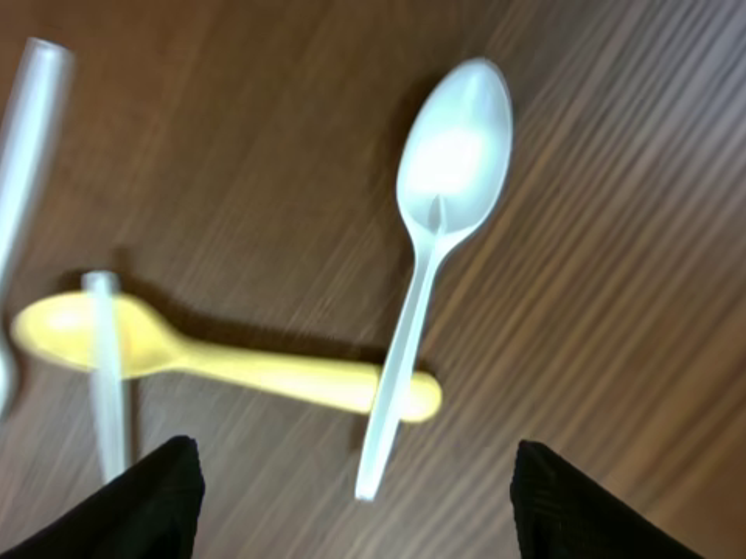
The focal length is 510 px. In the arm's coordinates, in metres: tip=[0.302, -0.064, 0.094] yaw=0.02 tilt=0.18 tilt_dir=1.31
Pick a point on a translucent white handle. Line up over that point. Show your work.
Translucent white handle: at (30, 126)
Spot straight below the gripper: (343, 299)
Offset right in the image ≈ -0.110 m
Offset up in the image ≈ 0.063 m
Image right, in the arm's axes = (cos(yaw), sin(yaw)) = (cos(0.02), sin(0.02)) = (1.000, 0.020)
Image up, in the arm's axes = (-sin(yaw), cos(yaw)) = (-0.020, 1.000)
Move = offset right × image right + offset up × image up = -0.110 × (1.000, 0.020) + 0.063 × (-0.020, 1.000) = (-0.111, 0.061) m
New position = tip + move = (0.302, -0.064) + (-0.111, 0.061) = (0.191, -0.003) m
Length of the move = √((-0.111)² + 0.061²) = 0.127 m
Lined up to begin with (within 0.02 m)? 0.127 ≥ 0.02, so no
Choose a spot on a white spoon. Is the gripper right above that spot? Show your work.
White spoon: at (459, 145)
Spot straight below the gripper: (343, 299)
Offset right in the image ≈ 0.039 m
Offset up in the image ≈ 0.058 m
Image right, in the arm's axes = (cos(yaw), sin(yaw)) = (cos(0.02), sin(0.02)) = (1.000, 0.020)
Image up, in the arm's axes = (-sin(yaw), cos(yaw)) = (-0.020, 1.000)
Move = offset right × image right + offset up × image up = 0.039 × (1.000, 0.020) + 0.058 × (-0.020, 1.000) = (0.038, 0.059) m
New position = tip + move = (0.302, -0.064) + (0.038, 0.059) = (0.340, -0.005) m
Length of the move = √(0.038² + 0.059²) = 0.070 m
Lined up (within 0.02 m)? 0.070 ≥ 0.02, so no
